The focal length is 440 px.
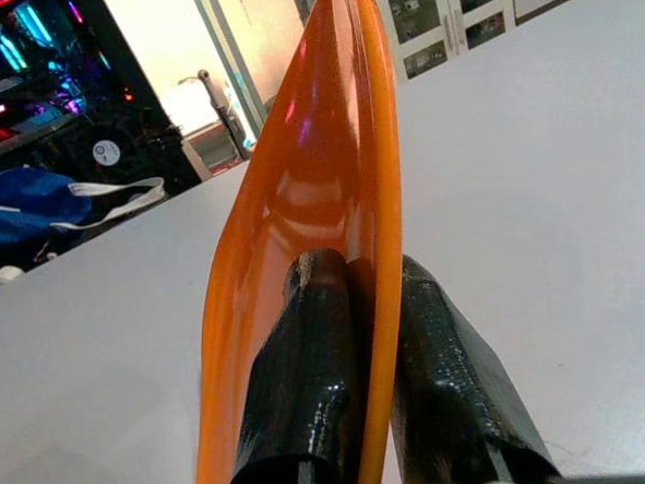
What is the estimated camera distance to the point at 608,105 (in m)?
0.359

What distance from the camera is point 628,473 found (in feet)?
0.477

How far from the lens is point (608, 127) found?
333 millimetres

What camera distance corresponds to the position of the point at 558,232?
259 millimetres

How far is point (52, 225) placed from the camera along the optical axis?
2.335ft

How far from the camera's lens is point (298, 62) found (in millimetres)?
141

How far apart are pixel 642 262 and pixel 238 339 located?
0.659 ft

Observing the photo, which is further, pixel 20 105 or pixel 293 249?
pixel 20 105

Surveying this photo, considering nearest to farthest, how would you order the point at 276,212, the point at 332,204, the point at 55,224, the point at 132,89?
the point at 332,204, the point at 276,212, the point at 55,224, the point at 132,89

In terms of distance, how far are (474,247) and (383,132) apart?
229 millimetres

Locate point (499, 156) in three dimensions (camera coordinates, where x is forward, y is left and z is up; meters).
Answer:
(0.358, -0.144, 0.069)

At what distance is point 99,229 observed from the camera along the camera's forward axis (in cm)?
69.7

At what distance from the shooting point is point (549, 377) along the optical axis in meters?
0.186

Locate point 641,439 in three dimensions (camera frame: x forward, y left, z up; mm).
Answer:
(154, -111, -69)

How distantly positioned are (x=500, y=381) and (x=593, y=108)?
1.265 feet

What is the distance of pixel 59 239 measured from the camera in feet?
2.310

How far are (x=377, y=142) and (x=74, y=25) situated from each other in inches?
44.80

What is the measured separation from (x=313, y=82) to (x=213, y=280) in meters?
0.134

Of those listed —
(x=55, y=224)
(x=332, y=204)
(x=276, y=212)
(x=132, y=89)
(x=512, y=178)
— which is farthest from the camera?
(x=132, y=89)

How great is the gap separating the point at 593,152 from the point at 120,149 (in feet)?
2.637

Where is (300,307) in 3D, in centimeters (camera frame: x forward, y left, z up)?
(7.1, 0.3, -1.1)

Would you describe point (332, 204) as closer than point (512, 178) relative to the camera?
Yes

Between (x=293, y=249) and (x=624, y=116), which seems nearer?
(x=293, y=249)
